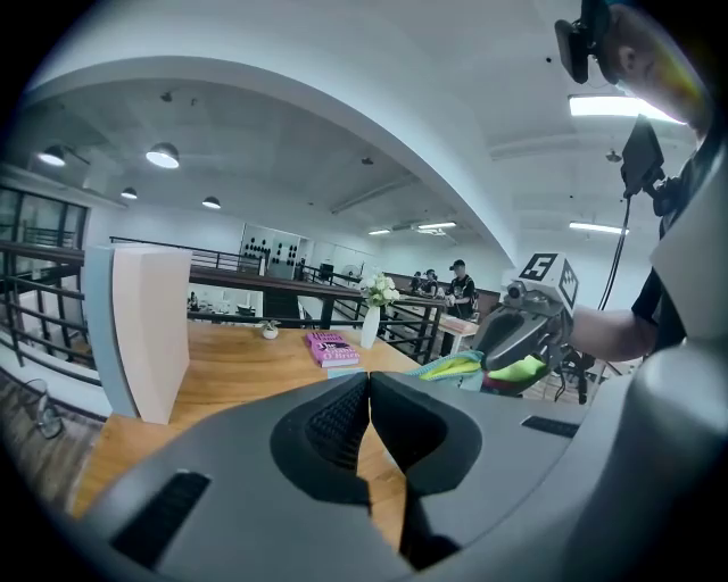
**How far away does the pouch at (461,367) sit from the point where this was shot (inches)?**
7.1 in

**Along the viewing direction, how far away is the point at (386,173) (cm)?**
325.8 cm

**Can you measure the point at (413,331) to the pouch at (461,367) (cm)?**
206.5 cm

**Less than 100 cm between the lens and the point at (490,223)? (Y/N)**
N

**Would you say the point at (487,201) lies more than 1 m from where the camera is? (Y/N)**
Y

